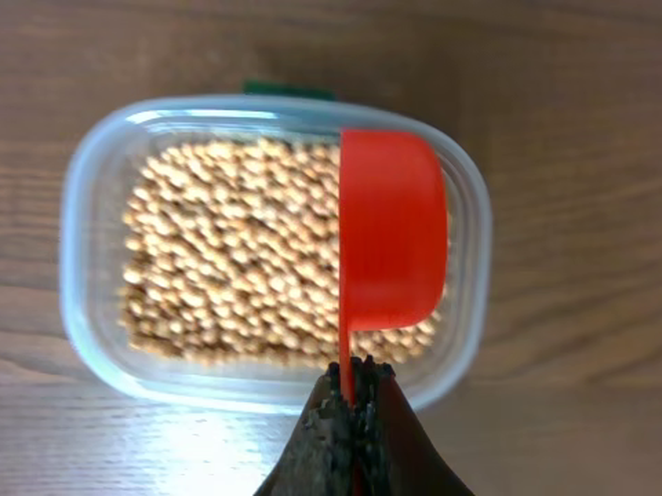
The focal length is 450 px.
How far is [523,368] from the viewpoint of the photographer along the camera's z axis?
25.2cm

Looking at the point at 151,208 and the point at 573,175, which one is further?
the point at 573,175

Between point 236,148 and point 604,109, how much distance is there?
201mm

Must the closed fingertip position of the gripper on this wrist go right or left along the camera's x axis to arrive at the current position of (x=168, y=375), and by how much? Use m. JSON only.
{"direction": "left", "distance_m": 0.066}

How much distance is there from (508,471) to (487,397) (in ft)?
0.156

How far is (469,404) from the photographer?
0.252 m

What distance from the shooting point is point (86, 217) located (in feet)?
0.551

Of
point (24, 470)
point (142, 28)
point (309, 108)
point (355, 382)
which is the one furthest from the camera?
point (24, 470)

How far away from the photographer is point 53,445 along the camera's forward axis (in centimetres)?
24.7

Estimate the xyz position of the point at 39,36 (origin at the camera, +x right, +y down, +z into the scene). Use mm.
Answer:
(-147, -107, 226)

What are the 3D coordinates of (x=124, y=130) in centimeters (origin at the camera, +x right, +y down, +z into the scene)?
(-7.5, -4.3, 16.4)

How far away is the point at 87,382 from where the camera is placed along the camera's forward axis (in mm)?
244

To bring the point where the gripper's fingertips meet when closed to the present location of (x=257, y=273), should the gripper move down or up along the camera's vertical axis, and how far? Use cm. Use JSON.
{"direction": "up", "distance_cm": 2.4}

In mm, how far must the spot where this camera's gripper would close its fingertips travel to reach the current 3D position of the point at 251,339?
104

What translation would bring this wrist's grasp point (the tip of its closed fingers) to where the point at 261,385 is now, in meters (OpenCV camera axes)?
(-0.031, 0.022, 0.089)

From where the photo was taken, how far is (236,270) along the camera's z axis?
7.44 inches

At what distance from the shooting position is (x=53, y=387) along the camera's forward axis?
24.4 cm

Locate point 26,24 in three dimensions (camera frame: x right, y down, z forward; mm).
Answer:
(-153, -113, 226)

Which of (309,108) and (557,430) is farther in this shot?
(557,430)

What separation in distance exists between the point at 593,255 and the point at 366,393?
0.220m

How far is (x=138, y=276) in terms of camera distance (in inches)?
7.29

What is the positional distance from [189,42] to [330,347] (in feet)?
0.553

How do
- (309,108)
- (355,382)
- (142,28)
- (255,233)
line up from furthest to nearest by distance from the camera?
(142,28) → (255,233) → (309,108) → (355,382)

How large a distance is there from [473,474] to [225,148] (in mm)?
225

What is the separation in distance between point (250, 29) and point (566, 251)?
20.8 cm

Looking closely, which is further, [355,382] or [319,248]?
[319,248]

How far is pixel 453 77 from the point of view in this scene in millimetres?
235
